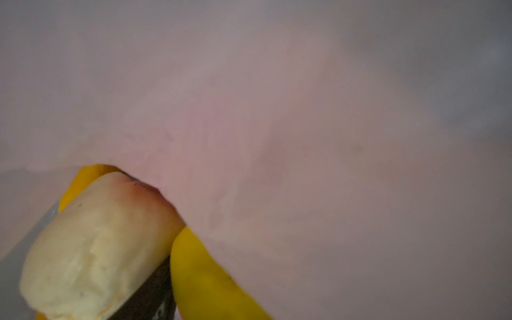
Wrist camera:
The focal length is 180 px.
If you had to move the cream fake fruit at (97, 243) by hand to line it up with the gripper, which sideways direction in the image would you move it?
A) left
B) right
B
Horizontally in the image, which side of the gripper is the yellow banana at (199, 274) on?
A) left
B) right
A
